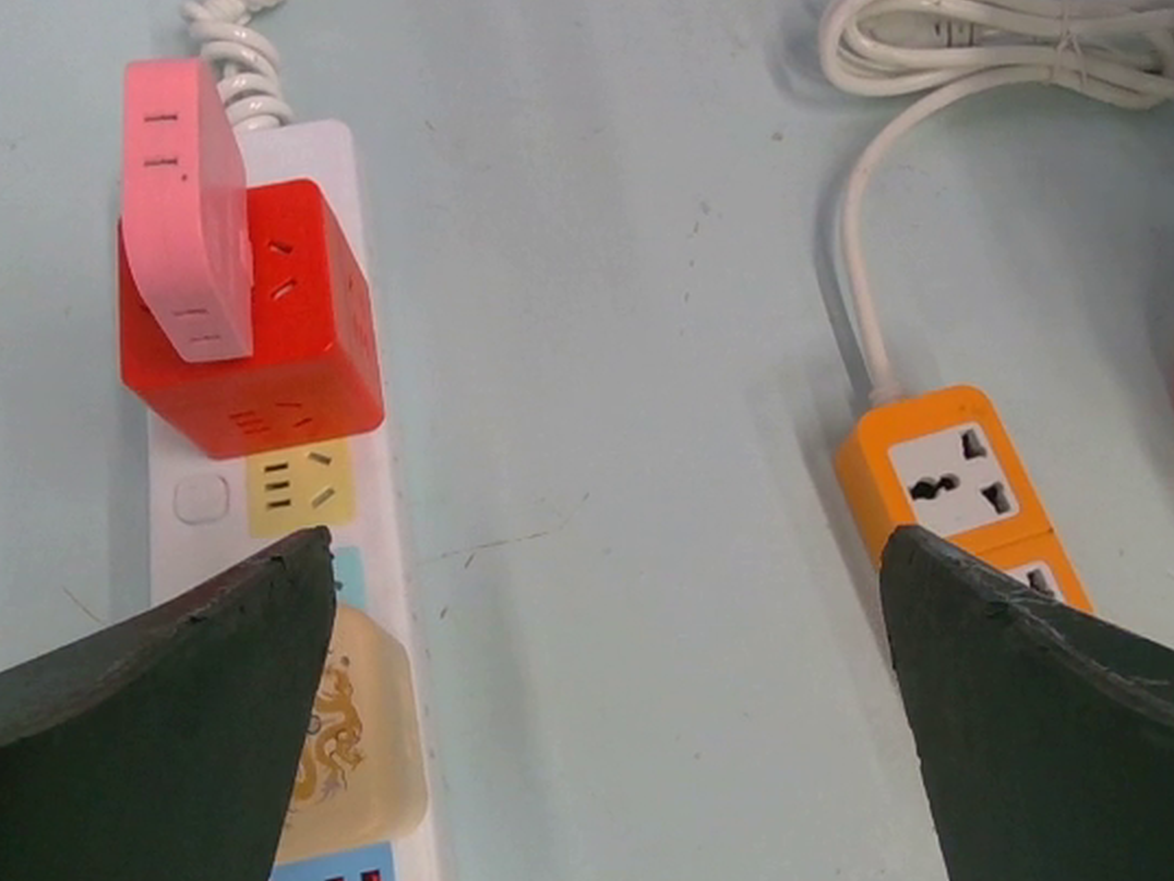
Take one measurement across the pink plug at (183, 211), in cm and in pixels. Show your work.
True span: about 7.2 cm
Edge pixels: (175, 59), (191, 361)
Span in the image = sqrt((191 - 175)^2 + (361 - 59)^2) = 302 px
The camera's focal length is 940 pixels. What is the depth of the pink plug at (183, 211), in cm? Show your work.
Depth = focal length * true span / span in the image = 940 * 7.2 / 302 = 22.4 cm
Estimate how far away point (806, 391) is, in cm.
34.7
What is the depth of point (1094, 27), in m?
0.37
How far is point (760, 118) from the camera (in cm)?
39.2
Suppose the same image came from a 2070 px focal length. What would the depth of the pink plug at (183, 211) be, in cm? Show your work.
Depth = focal length * true span / span in the image = 2070 * 7.2 / 302 = 49.4 cm
